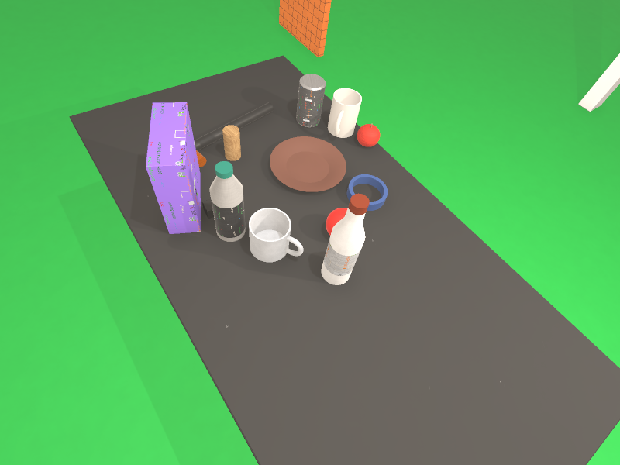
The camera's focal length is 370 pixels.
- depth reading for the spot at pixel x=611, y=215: 1.9m
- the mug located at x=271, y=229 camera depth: 0.8m
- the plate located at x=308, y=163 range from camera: 0.9m
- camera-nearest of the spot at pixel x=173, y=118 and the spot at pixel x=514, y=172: The spot at pixel x=173, y=118
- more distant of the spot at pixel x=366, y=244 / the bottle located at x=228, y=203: The spot at pixel x=366, y=244
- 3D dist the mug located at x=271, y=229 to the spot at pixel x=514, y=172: 1.7m
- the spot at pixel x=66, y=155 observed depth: 1.7m
